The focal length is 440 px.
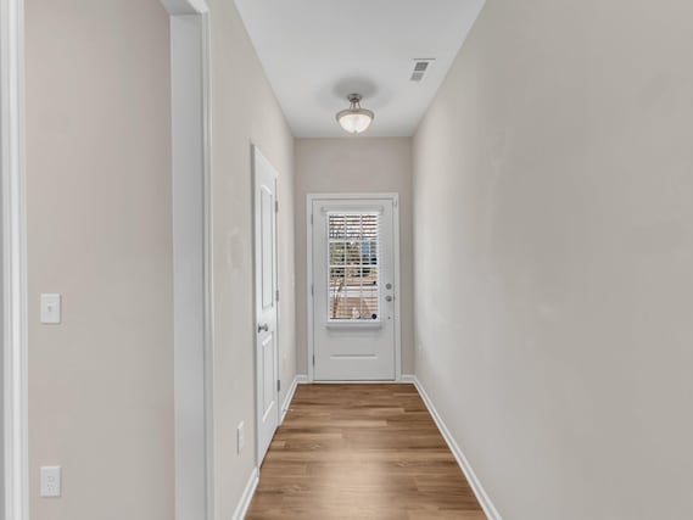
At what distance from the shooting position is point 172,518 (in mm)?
1928

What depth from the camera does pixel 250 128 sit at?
2700 mm

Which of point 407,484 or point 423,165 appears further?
point 423,165

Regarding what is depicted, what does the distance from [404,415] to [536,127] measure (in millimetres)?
2786

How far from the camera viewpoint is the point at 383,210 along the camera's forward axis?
485 centimetres

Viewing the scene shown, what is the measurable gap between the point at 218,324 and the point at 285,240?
2.33m

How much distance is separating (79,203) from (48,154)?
0.85ft

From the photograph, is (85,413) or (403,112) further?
(403,112)

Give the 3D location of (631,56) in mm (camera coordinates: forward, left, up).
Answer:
(1121, -715, 511)

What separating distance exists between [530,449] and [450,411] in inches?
57.3

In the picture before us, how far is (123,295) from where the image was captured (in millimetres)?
1903

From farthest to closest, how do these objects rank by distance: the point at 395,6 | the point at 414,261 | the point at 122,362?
the point at 414,261
the point at 395,6
the point at 122,362

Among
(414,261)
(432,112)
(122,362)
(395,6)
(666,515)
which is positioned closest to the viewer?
(666,515)

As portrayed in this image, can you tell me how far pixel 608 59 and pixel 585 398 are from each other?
98 centimetres

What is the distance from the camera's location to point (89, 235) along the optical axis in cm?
190

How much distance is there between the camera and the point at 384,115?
4.13 meters

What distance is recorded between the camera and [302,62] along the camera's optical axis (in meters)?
3.04

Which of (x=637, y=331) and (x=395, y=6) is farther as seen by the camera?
(x=395, y=6)

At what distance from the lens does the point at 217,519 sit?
6.14ft

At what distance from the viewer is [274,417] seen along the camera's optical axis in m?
3.38

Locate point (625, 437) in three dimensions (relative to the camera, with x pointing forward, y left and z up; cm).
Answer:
(117, -73, -47)

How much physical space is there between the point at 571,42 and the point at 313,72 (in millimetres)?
2129

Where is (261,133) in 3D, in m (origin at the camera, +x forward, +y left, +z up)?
(3.05, 0.59, 0.88)
